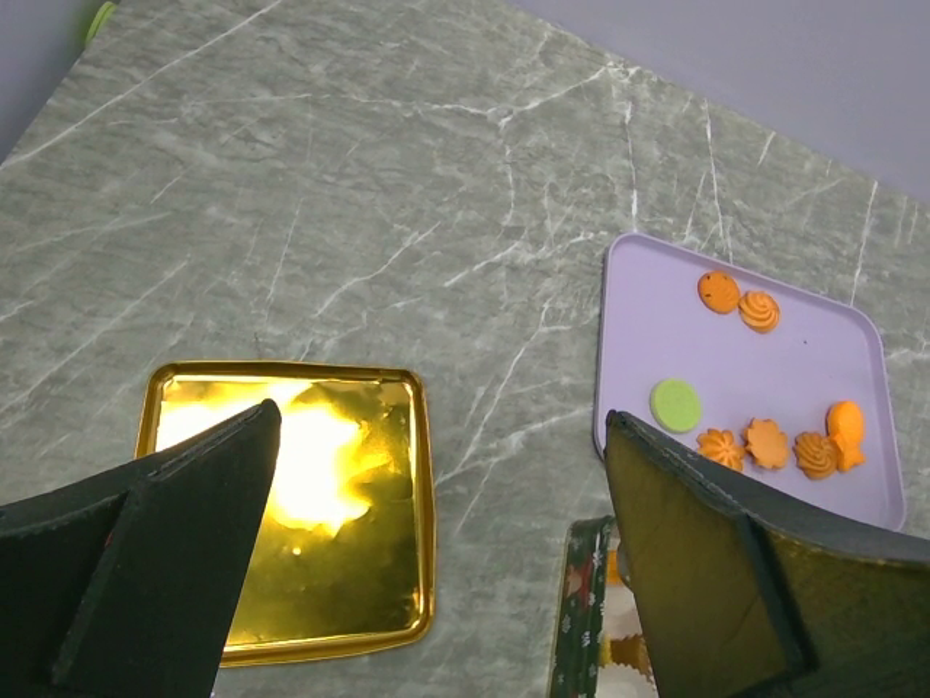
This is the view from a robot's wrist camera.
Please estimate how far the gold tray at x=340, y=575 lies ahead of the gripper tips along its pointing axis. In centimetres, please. 3.5 cm
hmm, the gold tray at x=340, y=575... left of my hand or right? Left
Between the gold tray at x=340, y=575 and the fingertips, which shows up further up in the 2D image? The fingertips
